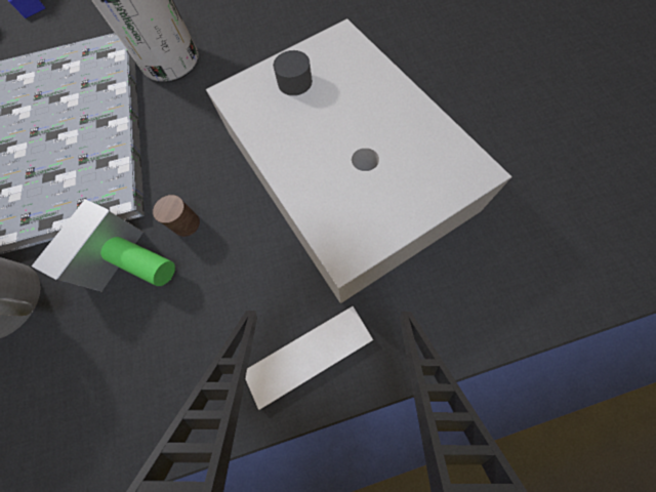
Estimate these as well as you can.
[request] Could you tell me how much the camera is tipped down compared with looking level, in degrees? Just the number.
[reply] 69
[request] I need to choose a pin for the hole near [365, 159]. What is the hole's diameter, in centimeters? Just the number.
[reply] 2.1
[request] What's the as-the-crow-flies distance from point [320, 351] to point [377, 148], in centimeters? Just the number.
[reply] 15.8
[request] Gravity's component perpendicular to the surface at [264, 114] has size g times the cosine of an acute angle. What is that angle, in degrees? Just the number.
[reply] 0
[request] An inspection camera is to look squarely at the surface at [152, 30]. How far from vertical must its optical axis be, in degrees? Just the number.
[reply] 90
